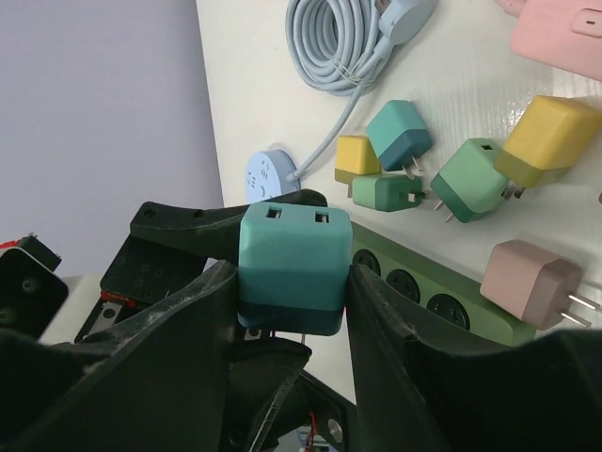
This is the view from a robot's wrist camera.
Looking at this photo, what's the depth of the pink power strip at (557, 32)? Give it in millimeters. Looks like 189 mm.
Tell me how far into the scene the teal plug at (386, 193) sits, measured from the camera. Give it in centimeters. It's about 29 cm away.
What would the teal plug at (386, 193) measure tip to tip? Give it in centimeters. Around 6 cm, longest side.
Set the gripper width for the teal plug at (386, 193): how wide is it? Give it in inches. 1 in wide.
